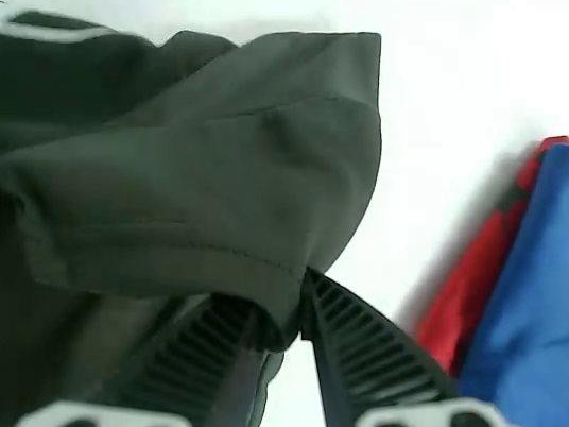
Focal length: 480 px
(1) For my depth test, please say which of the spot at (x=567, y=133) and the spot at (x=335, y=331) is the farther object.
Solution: The spot at (x=567, y=133)
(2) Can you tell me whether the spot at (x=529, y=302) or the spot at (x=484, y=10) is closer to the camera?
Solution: The spot at (x=529, y=302)
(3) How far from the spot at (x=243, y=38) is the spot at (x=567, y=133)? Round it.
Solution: 17 cm
